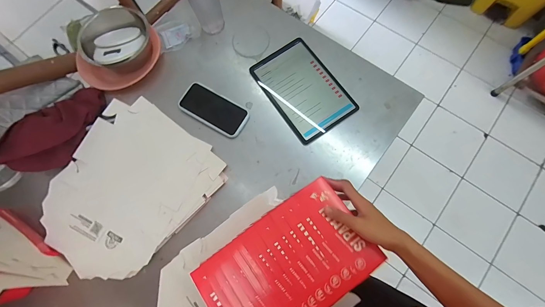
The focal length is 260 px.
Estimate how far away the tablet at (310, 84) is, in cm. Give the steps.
Edges: (274, 51), (332, 128)
Physical size parallel to the image plane ≈ 23.9 cm
Size in the image = √((332 - 274)² + (128 - 51)²) = 96 px
Distance = focal length · physical size / size in the image = 260 · 23.9 / 96 = 64.7 cm
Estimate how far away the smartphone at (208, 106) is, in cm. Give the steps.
Edges: (184, 93), (243, 127)
Physical size parallel to the image plane ≈ 16.9 cm
Size in the image = √((243 - 184)² + (127 - 93)²) = 68 px
Distance = focal length · physical size / size in the image = 260 · 16.9 / 68 = 64.6 cm
